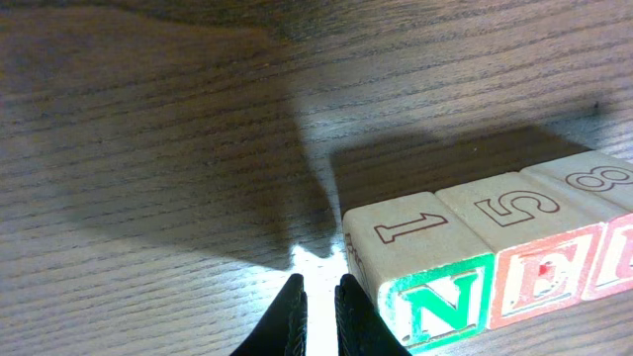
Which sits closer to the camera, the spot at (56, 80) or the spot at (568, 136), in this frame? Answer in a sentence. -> Between the spot at (56, 80) and the spot at (568, 136), the one more in the foreground is the spot at (56, 80).
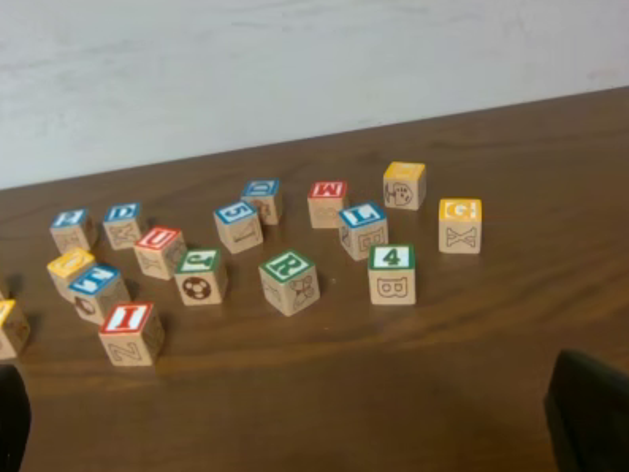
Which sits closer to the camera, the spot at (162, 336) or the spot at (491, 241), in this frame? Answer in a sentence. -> Between the spot at (162, 336) and the spot at (491, 241), the one more in the foreground is the spot at (162, 336).
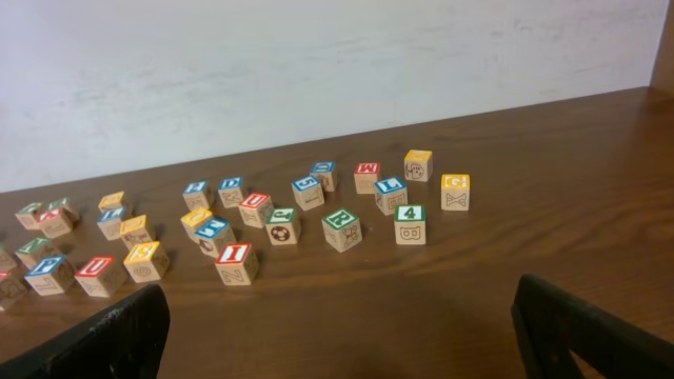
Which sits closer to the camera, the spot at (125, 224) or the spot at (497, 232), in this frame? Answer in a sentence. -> Between the spot at (125, 224) and the spot at (497, 232), the one more in the foreground is the spot at (497, 232).
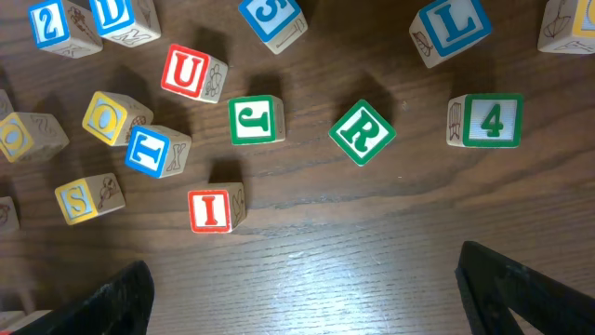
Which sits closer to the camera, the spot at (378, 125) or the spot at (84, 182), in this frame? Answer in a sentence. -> Between the spot at (378, 125) and the spot at (84, 182), the one more in the foreground is the spot at (378, 125).
